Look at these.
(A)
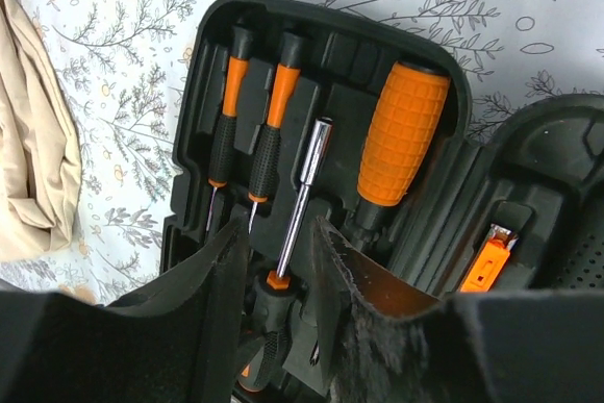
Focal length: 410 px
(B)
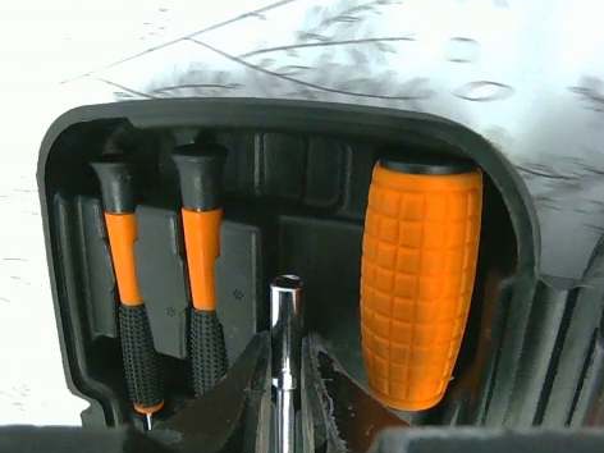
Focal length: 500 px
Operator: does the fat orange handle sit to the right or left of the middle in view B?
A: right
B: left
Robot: A
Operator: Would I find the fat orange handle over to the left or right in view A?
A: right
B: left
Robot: A
